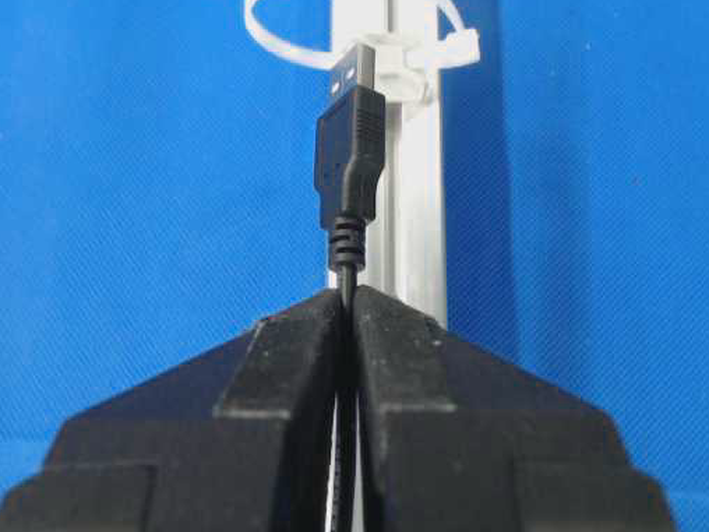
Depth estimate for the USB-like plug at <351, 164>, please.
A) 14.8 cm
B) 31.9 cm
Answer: A) 14.8 cm
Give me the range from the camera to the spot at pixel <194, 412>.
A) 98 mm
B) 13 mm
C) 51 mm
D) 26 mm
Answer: A) 98 mm
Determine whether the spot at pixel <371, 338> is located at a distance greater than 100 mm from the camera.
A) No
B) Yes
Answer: B) Yes
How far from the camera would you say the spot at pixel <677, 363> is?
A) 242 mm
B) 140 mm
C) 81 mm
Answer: A) 242 mm
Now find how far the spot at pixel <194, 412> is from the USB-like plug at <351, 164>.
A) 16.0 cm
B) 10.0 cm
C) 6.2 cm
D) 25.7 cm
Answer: C) 6.2 cm
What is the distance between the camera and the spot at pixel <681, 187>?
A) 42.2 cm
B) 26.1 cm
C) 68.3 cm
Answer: B) 26.1 cm
